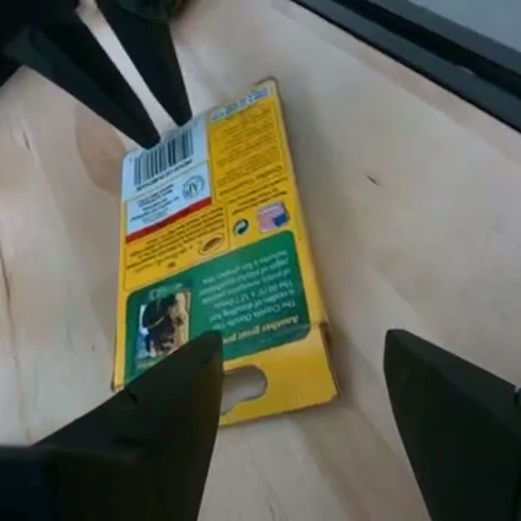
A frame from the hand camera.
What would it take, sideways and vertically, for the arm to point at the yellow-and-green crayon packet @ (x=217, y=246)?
Left: 25 mm, then up: 9 mm

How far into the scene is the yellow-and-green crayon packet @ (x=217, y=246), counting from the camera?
About 153 mm

